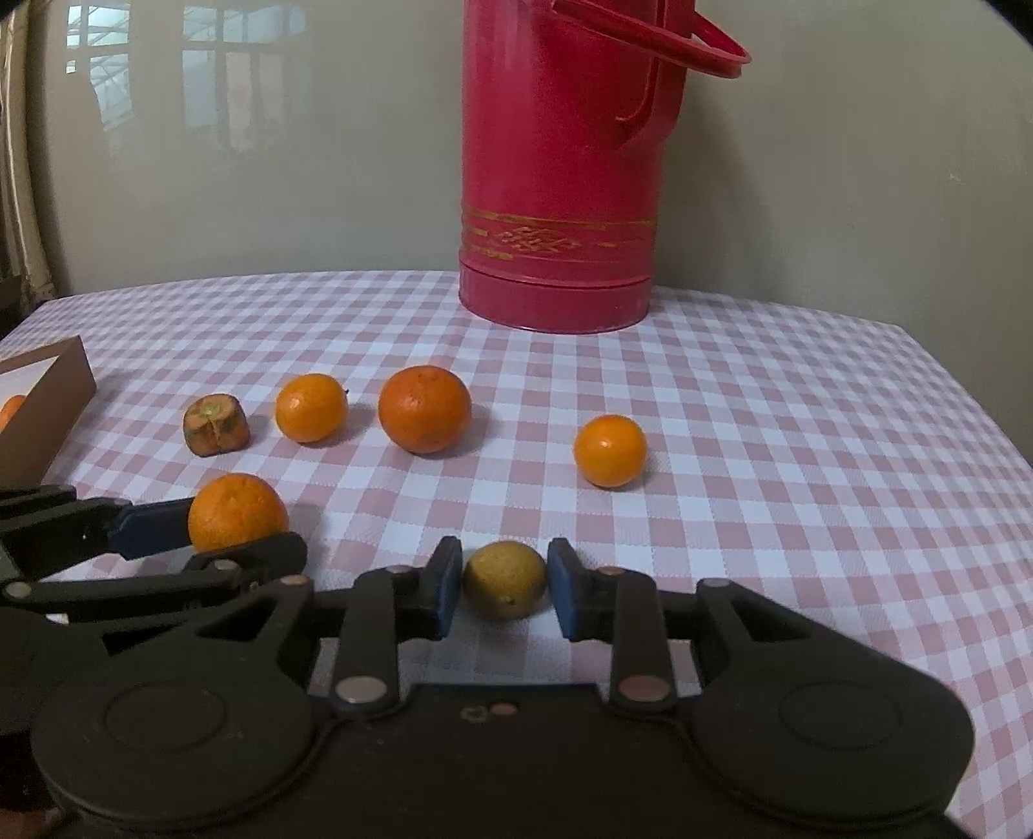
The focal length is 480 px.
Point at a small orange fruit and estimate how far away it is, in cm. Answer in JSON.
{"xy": [611, 450], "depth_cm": 18.7}
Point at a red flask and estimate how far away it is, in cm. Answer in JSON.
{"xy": [572, 88], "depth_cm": 22.5}
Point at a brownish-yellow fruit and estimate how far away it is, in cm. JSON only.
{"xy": [213, 423], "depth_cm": 20.2}
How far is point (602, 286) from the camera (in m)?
0.304
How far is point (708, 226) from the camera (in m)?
0.391
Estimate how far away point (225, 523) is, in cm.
14.0
